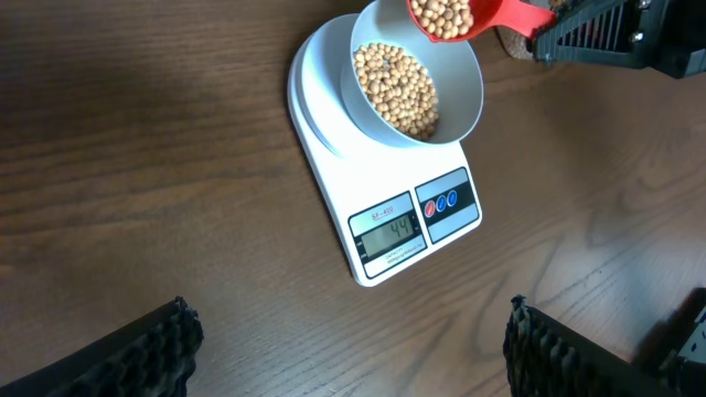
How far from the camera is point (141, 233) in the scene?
0.245 meters

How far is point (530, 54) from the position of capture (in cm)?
44.1

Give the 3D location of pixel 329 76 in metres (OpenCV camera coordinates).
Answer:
(-0.021, -0.097, 0.286)

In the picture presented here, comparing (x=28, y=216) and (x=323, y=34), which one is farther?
(x=323, y=34)

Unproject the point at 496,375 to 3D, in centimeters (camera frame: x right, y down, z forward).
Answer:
(14.1, 17.8, 35.7)

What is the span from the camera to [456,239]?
14.33 inches

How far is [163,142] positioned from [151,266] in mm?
89

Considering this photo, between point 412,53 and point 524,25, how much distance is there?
10.5cm

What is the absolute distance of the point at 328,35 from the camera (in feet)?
0.959

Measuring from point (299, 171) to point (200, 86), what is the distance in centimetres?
10.2

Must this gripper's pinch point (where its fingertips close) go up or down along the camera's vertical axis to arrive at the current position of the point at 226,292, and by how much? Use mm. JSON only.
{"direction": "down", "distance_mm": 35}

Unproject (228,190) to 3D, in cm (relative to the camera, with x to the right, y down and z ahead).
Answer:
(-9.8, -0.6, 27.5)

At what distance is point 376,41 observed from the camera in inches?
12.03

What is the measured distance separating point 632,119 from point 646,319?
0.997ft

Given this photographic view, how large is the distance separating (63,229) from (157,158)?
7.3cm

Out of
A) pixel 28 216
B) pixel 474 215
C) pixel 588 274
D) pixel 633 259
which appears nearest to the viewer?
pixel 28 216

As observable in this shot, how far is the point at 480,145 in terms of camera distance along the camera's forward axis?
40.3 centimetres

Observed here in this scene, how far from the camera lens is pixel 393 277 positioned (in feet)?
1.065

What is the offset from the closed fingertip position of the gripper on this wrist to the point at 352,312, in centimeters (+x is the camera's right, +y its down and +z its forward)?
(-0.2, 6.2, 20.7)

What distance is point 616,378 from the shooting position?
64 mm

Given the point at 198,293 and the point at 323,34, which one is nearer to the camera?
the point at 198,293

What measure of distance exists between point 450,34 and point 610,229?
1.330ft

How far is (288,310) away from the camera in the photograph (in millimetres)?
279

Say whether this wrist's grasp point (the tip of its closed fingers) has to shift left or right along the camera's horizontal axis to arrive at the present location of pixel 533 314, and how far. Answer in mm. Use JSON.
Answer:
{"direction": "right", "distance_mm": 48}

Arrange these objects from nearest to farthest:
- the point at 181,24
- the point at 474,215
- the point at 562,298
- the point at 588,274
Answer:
1. the point at 181,24
2. the point at 474,215
3. the point at 562,298
4. the point at 588,274

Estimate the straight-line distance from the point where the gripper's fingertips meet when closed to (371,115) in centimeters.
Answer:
18.3

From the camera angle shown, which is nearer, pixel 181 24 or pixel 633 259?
pixel 181 24
